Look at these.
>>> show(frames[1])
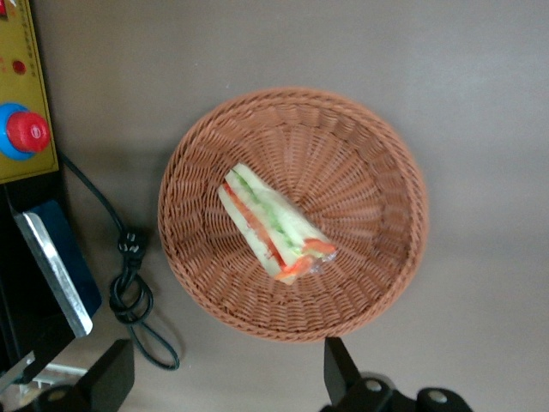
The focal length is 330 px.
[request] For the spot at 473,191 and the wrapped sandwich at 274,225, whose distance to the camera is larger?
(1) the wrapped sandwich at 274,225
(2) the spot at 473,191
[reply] (2)
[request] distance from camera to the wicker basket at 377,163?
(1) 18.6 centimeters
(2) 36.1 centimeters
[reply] (2)
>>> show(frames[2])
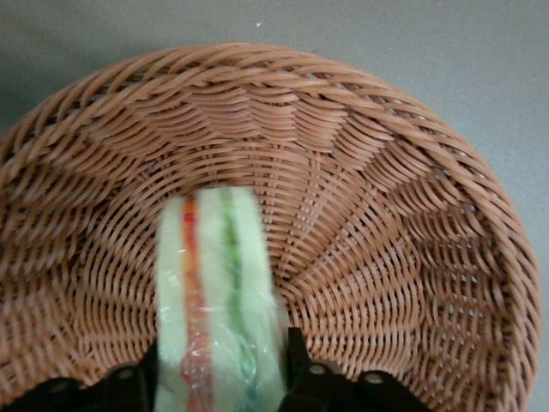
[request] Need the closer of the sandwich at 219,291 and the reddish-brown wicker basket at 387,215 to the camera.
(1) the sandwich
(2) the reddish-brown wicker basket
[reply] (1)
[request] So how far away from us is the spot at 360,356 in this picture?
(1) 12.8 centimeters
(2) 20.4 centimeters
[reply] (2)
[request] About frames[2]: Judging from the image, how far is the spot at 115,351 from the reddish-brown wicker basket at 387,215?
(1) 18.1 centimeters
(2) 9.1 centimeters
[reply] (1)
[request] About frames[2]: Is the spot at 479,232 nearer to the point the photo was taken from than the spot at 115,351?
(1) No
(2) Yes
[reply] (2)
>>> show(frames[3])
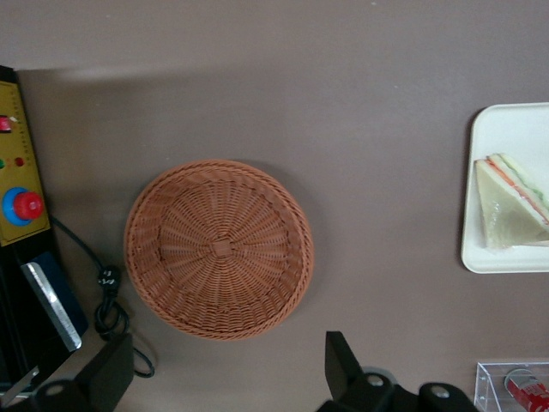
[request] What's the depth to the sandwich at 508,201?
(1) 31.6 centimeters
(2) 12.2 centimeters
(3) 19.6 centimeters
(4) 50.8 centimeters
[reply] (4)
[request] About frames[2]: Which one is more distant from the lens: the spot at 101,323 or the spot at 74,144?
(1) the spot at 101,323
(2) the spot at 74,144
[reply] (1)
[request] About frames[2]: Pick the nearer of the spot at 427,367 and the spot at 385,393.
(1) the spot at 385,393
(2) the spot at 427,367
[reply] (1)
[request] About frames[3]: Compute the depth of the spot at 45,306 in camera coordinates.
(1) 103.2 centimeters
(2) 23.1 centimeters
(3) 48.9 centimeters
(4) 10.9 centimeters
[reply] (3)
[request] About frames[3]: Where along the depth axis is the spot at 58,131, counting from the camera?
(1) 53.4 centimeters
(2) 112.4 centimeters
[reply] (1)
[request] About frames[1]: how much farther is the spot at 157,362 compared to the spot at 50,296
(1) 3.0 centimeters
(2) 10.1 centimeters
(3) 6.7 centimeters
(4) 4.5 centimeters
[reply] (2)
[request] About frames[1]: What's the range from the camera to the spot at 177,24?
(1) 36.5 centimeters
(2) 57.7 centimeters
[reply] (1)
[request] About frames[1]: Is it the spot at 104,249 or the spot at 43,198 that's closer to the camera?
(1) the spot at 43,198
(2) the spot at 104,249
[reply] (1)
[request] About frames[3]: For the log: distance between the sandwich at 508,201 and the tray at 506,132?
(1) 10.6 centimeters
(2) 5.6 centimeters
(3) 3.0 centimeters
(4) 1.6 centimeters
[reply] (1)
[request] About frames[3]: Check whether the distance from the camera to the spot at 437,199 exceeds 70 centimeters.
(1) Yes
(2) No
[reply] (2)
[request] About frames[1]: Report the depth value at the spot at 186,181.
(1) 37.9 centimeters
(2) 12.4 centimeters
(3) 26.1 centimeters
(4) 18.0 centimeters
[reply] (1)
